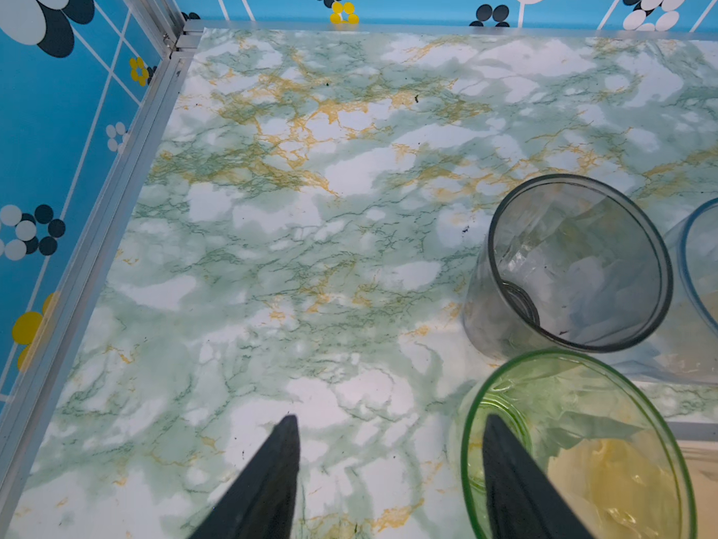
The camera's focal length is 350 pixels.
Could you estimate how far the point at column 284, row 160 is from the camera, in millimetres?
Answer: 363 mm
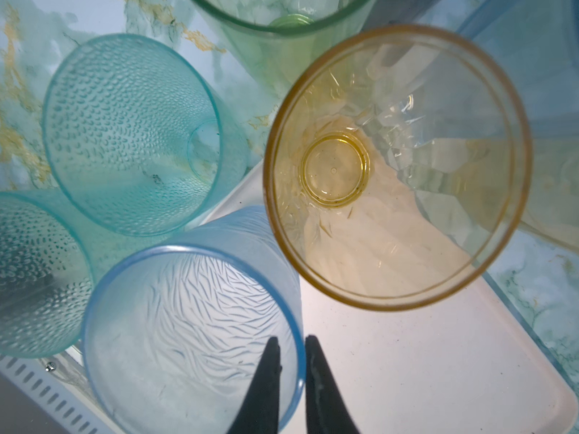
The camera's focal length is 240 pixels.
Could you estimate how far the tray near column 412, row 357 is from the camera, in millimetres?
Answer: 251 mm
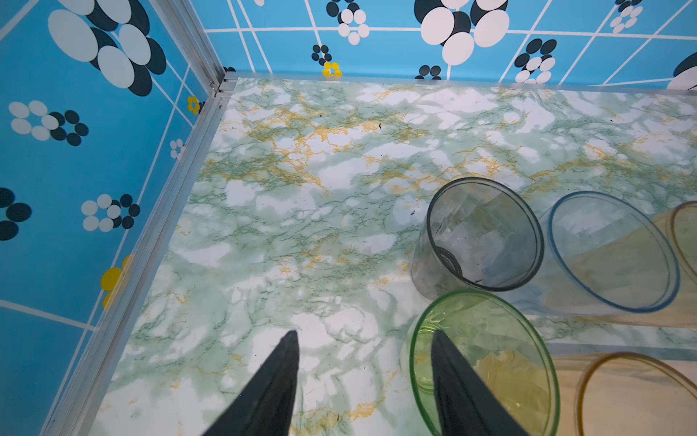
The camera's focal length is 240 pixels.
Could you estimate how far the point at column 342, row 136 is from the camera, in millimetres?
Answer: 409 mm
